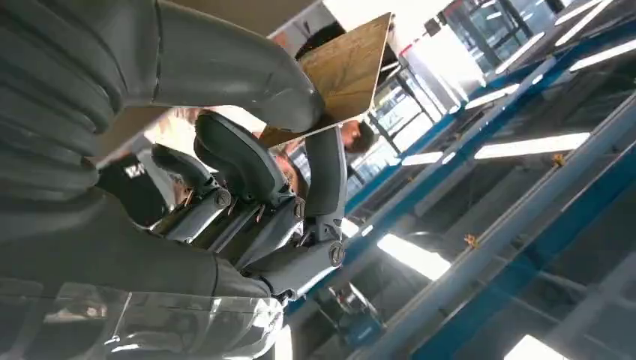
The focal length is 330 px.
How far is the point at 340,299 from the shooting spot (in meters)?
2.235
